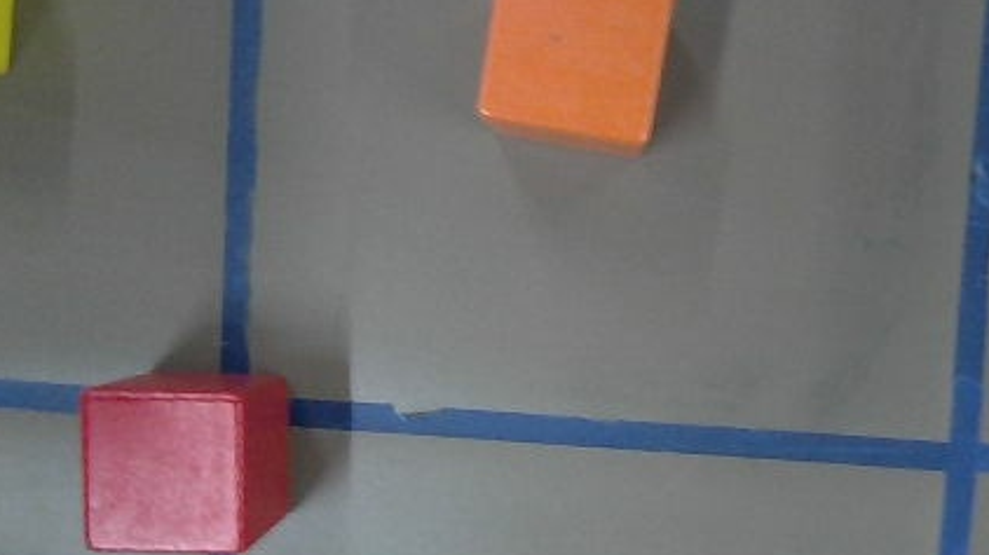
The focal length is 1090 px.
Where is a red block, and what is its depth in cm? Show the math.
Pixel: (186, 448)
Endpoints: (83, 463), (289, 463)
Apparent size = 289 - 83 = 206 px
Real size ~ 6.4 cm
Depth = focal length * real size / apparent size = 1090 * 6.4 / 206 = 33.9 cm
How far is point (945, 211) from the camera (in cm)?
35.2
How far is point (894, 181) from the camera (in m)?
0.35
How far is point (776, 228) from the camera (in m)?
0.35
